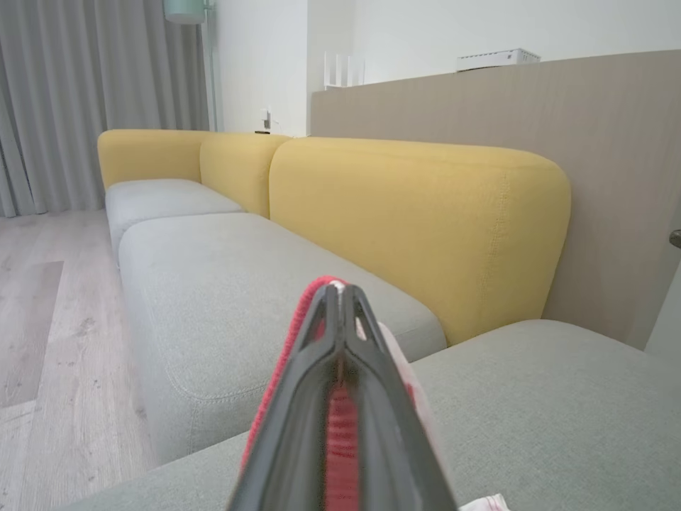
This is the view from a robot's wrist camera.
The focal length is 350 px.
> Camera-to-pixel (x=267, y=229) range?
Roughly 50.1 in
> Camera-to-pixel (x=498, y=271) range?
Roughly 28.5 in
> Camera-to-pixel (x=133, y=277) range?
Roughly 36.2 in
> Camera-to-pixel (x=380, y=354) range?
Roughly 3.1 in
> Camera-to-pixel (x=150, y=377) range?
Roughly 22.9 in
